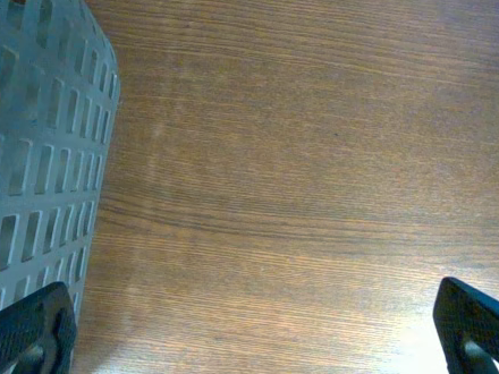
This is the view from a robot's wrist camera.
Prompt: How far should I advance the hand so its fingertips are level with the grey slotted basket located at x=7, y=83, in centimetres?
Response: 10.7

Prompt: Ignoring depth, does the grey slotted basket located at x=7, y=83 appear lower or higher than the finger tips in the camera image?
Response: higher

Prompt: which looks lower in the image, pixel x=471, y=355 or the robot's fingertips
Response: pixel x=471, y=355

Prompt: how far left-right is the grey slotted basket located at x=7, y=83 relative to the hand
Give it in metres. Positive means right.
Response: -0.121

